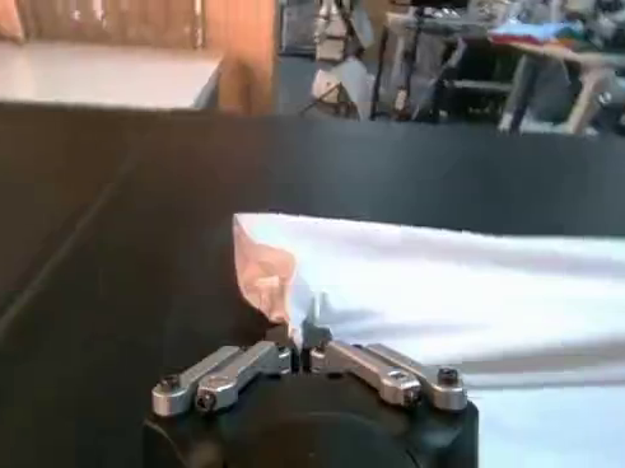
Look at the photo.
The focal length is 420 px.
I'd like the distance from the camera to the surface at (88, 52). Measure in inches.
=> 37 in
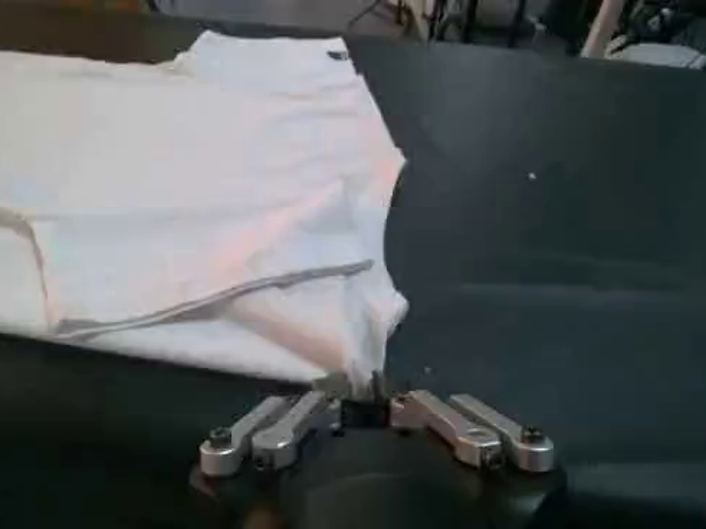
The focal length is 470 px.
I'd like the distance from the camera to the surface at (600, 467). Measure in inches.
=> 8 in
